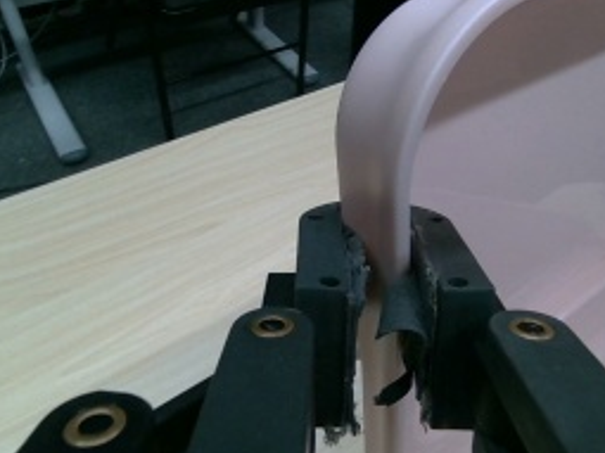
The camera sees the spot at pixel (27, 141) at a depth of 1.46 metres.
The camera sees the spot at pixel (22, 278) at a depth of 0.38 metres.
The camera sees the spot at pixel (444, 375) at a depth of 0.08 metres.
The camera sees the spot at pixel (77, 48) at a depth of 1.78 metres.
